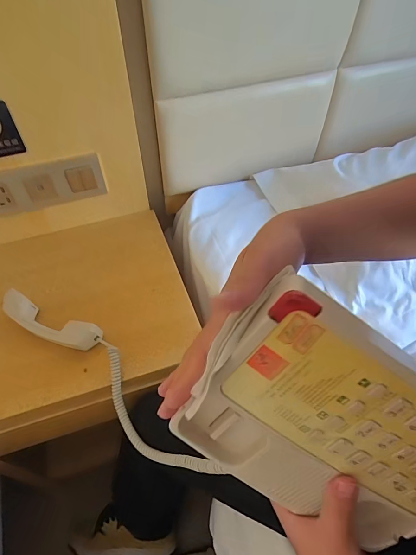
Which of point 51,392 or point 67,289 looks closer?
point 51,392

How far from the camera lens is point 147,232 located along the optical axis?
0.799 meters

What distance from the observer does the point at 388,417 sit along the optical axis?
221 mm

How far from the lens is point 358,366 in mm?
212

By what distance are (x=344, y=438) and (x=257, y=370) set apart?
0.264 feet

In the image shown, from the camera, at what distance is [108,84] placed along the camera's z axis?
25.28 inches

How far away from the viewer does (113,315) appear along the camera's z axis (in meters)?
0.629

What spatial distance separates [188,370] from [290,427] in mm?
87

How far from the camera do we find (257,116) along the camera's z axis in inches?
30.76

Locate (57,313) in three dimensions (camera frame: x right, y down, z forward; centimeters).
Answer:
(-30.4, 7.3, 64.2)

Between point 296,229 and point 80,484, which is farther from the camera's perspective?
point 80,484

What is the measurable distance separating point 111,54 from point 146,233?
1.155ft

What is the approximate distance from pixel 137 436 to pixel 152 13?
2.356 feet

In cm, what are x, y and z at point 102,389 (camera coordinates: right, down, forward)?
(-18.1, 19.2, 54.4)

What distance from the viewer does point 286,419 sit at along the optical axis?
0.239 meters

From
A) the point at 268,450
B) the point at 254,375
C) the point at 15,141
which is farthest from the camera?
the point at 15,141

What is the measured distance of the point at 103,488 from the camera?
86.7cm

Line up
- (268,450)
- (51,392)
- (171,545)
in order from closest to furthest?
1. (268,450)
2. (51,392)
3. (171,545)

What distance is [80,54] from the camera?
60.0cm

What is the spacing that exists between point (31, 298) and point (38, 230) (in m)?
0.193

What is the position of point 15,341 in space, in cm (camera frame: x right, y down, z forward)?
(-36.5, 12.2, 59.6)

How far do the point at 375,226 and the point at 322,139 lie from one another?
692 millimetres
